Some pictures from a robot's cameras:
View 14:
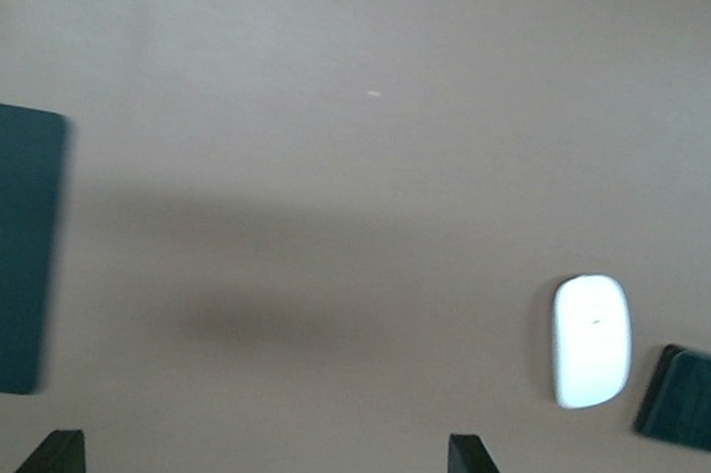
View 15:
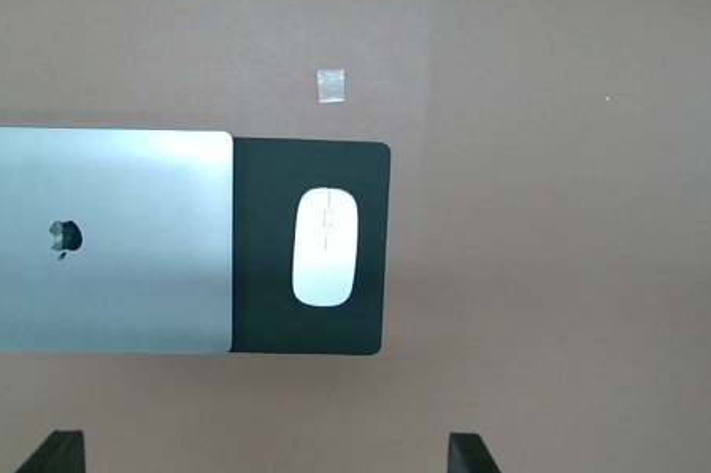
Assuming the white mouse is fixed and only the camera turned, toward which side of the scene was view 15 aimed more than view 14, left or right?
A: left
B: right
B: right
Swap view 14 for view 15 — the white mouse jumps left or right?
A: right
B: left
B: left
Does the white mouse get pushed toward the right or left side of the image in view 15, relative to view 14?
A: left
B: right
A: left
